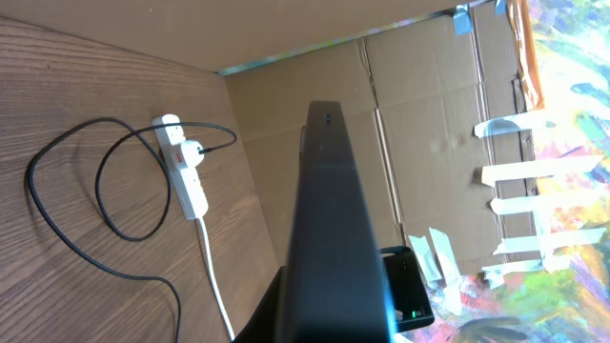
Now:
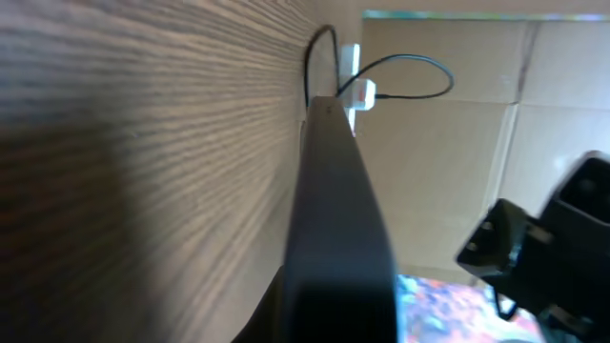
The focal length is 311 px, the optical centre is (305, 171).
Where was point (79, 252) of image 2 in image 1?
out of view
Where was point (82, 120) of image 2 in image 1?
out of view
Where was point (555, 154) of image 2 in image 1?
[428, 141]
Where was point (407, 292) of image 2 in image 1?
hidden
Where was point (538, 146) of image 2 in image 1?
[411, 138]
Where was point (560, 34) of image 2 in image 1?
[387, 42]
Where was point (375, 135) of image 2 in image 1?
[272, 172]
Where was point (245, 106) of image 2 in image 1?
out of view
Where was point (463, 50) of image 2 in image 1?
[316, 78]
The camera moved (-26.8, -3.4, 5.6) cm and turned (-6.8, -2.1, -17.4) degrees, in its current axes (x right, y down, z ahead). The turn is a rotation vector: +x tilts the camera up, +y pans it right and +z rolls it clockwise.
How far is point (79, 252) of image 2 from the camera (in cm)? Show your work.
In image 1: out of view, so can't triangulate
Depth: about 7.9 cm
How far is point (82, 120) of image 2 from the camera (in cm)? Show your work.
In image 1: out of view, so can't triangulate
Depth: about 7.6 cm
